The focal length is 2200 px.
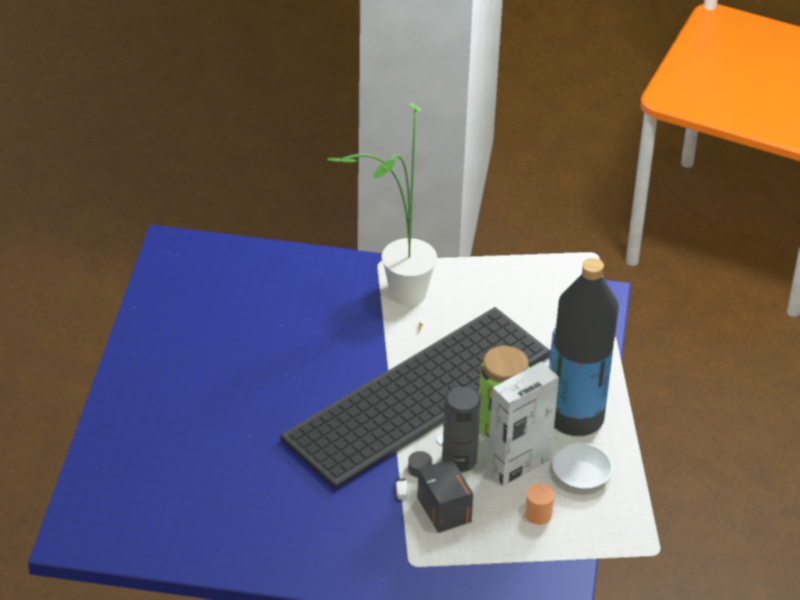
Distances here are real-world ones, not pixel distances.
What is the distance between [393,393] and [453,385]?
0.093 m

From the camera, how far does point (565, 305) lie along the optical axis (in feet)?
10.316

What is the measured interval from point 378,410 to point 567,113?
2191mm

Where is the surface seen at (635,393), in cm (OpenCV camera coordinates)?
(50.1, 19.9, 467.7)

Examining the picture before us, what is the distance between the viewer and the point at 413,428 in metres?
3.275

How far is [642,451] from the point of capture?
455.7 centimetres

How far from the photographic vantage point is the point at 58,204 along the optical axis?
16.651 feet

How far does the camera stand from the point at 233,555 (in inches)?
122.59

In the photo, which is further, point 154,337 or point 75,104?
point 75,104

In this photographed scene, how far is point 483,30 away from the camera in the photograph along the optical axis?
178.51 inches

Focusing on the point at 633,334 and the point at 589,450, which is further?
the point at 633,334

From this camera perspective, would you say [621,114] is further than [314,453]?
Yes

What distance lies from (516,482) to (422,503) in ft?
0.484

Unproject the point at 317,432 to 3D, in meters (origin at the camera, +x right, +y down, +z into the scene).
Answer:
(-0.123, 0.197, 3.265)

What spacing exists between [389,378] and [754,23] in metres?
1.864

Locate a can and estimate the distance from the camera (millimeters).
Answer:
(461, 427), 3164 millimeters

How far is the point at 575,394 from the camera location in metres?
3.231

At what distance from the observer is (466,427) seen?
3165mm
